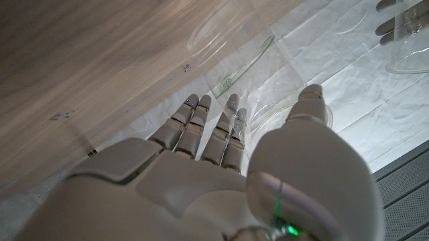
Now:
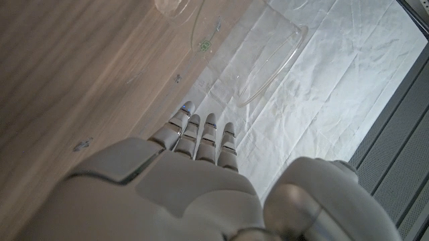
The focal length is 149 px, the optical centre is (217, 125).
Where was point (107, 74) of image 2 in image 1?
[93, 66]
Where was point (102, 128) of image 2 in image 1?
[86, 104]
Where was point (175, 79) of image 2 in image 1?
[183, 68]
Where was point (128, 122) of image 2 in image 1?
[120, 99]
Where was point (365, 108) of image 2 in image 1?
[365, 160]
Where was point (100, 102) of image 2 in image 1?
[84, 86]
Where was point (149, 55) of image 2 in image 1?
[149, 51]
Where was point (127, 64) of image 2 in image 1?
[119, 58]
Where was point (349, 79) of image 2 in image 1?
[362, 127]
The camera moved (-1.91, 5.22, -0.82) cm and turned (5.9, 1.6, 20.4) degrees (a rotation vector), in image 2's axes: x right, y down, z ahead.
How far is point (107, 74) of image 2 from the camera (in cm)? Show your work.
Match in image 1: (93, 66)
Lens distortion: small
With the camera's turn undone = (93, 66) rotated by (-5.9, -1.6, -20.4) degrees = (78, 129)
Disparity in y = 129 - 74 = 55 px
Pixels from centre = 129 - 125 = 4 px
Depth = (focal length * move down - pixels from centre * move ahead) / disparity = (149 * 5.22 - 4 * (-0.82)) / 55 = (777.78 - (-3.28)) / 55 = 781.06 / 55 = 14.2 cm
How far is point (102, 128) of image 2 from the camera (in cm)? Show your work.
Match in image 1: (86, 104)
Lens distortion: small
With the camera's turn undone = (86, 104) rotated by (-5.9, -1.6, -20.4) degrees = (81, 168)
Disparity in y = 168 - 128 = 40 px
Pixels from centre = 168 - 125 = 43 px
Depth = (focal length * move down - pixels from centre * move ahead) / disparity = (149 * 5.22 - 43 * (-0.82)) / 40 = (777.78 - (-35.26)) / 40 = 813.04 / 40 = 20.3 cm
